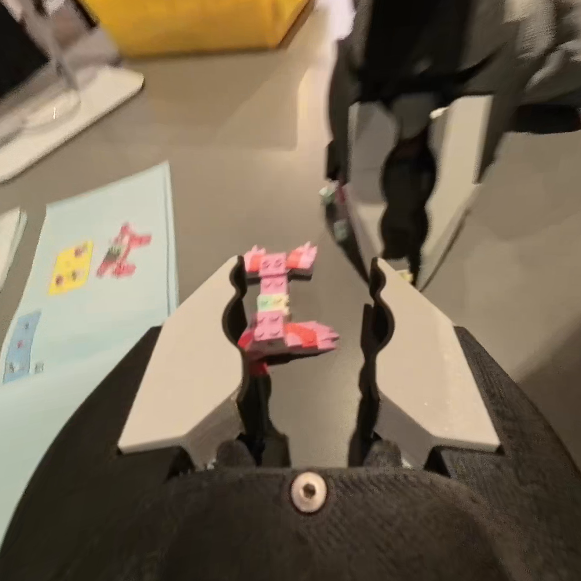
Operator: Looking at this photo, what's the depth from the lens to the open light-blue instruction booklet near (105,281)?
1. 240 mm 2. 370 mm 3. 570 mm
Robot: 1.
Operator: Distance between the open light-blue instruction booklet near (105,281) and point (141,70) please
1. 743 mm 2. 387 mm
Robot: 2.
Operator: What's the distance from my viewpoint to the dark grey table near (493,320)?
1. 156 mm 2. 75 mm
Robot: 1.
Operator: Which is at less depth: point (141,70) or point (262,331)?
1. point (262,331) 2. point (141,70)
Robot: 1.
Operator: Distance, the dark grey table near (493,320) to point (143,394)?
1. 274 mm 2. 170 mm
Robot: 2.
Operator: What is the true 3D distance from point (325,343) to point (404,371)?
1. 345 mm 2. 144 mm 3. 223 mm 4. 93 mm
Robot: 4.
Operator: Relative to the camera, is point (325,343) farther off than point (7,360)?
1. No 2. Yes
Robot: 1.
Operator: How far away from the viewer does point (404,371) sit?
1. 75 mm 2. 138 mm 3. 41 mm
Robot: 1.
